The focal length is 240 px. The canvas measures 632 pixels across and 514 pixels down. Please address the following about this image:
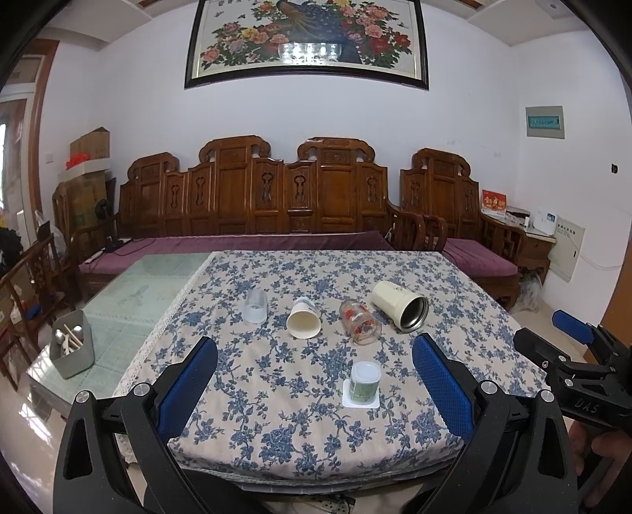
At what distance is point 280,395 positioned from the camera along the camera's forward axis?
1.207 ft

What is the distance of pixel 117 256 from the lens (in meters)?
1.20

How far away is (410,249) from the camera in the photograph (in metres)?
1.18

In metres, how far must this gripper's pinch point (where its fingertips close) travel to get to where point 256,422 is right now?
0.29

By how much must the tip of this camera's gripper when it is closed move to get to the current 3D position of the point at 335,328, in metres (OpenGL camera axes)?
(0.046, -0.102, -0.411)

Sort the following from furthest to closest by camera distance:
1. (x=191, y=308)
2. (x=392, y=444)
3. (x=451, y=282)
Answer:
(x=451, y=282) → (x=191, y=308) → (x=392, y=444)

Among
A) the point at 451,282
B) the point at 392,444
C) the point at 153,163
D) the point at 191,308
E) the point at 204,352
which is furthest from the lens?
the point at 153,163

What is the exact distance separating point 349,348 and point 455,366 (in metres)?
0.42

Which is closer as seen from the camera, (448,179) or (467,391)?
(467,391)

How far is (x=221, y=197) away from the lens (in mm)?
1547

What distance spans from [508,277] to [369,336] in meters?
1.21

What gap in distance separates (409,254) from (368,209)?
0.71 m

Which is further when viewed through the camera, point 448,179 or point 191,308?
point 448,179

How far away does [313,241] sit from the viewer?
1435 millimetres

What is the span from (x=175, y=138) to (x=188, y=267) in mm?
1294

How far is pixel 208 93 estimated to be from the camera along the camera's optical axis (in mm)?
1303

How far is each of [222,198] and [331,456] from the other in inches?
64.20

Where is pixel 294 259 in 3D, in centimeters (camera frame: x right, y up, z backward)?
(-7.9, 3.6, -90.4)

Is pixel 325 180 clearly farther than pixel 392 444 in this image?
Yes

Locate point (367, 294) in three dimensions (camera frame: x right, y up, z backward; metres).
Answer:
(0.146, -0.073, -0.681)

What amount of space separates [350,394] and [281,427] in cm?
12.6

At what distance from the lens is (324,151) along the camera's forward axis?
150.0 centimetres

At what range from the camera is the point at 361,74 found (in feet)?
4.21

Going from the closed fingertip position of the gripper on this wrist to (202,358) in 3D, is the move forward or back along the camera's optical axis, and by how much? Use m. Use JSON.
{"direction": "back", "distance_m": 0.035}

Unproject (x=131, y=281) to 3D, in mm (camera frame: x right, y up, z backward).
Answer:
(-684, -46, -711)

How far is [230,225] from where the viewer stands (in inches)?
62.20

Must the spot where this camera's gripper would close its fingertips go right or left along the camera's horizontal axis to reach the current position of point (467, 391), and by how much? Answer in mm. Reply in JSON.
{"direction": "right", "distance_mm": 55}
